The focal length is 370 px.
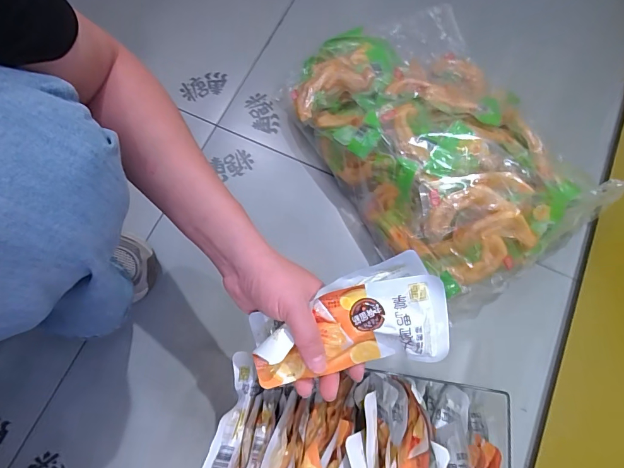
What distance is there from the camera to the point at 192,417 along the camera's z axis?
499mm

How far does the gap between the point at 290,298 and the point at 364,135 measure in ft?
0.988

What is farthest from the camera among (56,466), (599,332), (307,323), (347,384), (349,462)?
(599,332)

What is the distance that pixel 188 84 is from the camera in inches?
25.87

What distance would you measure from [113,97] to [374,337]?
28.2cm

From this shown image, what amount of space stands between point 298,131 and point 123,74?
32.9 centimetres

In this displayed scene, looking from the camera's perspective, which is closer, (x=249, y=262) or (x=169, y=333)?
(x=249, y=262)

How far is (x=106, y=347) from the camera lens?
1.697 feet

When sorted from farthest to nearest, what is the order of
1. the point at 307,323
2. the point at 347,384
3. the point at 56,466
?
the point at 56,466 → the point at 347,384 → the point at 307,323

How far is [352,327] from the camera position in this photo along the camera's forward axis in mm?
307

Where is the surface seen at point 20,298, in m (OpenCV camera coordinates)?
(-0.151, 0.033, 0.193)

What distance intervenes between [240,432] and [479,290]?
367mm

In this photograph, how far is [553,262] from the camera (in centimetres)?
58.4

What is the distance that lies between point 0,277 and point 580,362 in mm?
728

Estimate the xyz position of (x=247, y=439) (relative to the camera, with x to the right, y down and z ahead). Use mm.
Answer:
(-68, 217, 393)

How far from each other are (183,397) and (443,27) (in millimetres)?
775

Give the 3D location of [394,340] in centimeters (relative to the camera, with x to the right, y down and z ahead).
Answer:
(6.9, 8.9, 31.1)

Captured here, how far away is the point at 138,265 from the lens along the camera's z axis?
1.683 feet

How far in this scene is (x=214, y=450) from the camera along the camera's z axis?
1.210 ft

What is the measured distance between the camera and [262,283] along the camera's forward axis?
0.306m

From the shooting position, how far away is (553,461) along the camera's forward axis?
0.575 m

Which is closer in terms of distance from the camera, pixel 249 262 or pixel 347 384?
pixel 249 262
